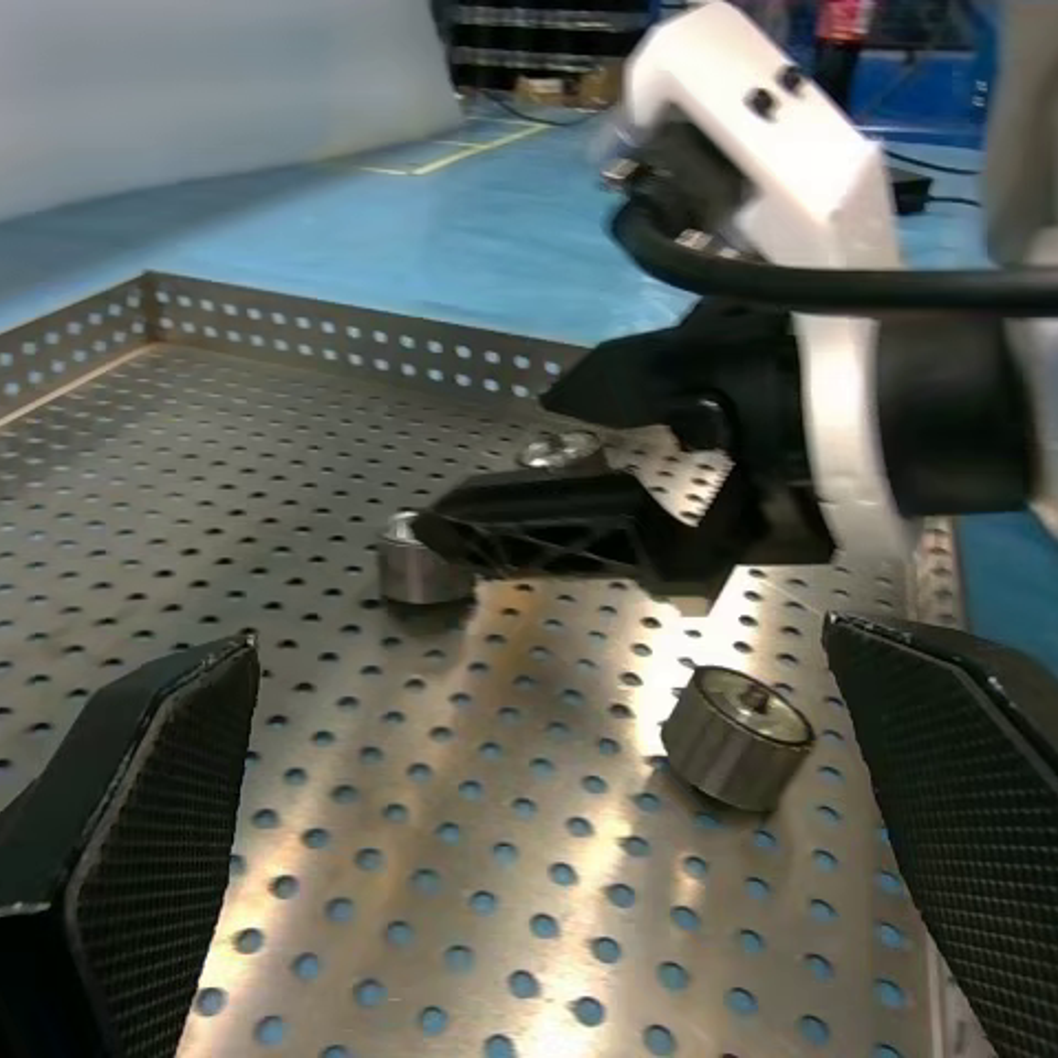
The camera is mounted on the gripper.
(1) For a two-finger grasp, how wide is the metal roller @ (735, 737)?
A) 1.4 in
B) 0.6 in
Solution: A)
